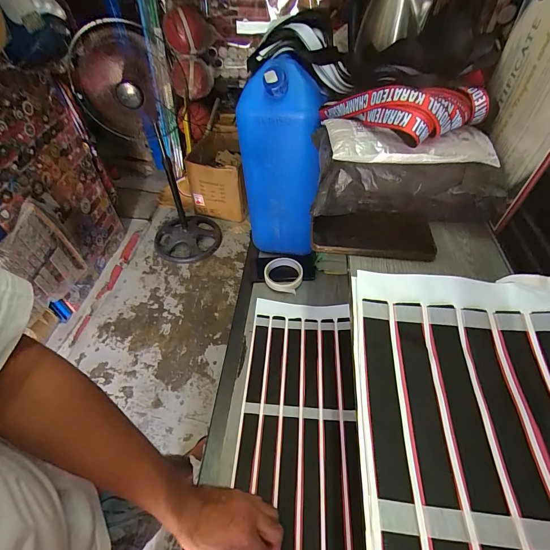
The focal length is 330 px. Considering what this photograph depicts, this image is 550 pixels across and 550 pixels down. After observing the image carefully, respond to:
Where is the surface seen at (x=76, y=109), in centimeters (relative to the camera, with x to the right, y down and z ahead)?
(-97.2, -80.9, 159.1)

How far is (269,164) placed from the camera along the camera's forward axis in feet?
2.175

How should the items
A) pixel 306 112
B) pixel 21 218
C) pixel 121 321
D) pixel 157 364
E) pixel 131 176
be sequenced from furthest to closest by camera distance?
pixel 131 176 > pixel 121 321 > pixel 157 364 > pixel 21 218 > pixel 306 112

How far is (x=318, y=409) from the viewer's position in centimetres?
58.0

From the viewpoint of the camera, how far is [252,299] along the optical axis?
2.431ft

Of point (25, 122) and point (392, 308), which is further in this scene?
point (25, 122)

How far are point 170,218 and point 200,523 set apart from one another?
2006 mm

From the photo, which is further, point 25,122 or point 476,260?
point 25,122

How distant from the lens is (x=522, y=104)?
43.2cm

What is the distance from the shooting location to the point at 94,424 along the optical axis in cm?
36.2

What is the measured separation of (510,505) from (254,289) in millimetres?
583

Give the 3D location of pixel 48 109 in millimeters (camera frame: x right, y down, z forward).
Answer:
(-1002, -733, 1442)

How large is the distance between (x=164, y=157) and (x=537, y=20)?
1694 millimetres

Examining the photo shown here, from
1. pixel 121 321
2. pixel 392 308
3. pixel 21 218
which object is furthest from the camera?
pixel 121 321

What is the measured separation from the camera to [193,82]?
2.176m

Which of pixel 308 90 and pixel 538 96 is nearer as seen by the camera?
pixel 538 96

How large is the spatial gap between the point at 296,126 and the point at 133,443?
54.1 cm

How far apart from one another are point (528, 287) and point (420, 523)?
0.849ft

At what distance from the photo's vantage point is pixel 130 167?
8.301 feet

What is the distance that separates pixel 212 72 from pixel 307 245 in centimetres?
212.1

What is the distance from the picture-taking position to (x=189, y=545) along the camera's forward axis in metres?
0.395

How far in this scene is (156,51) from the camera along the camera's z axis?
2.163m

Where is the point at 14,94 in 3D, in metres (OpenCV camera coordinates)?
(-1.027, -0.710, 1.282)
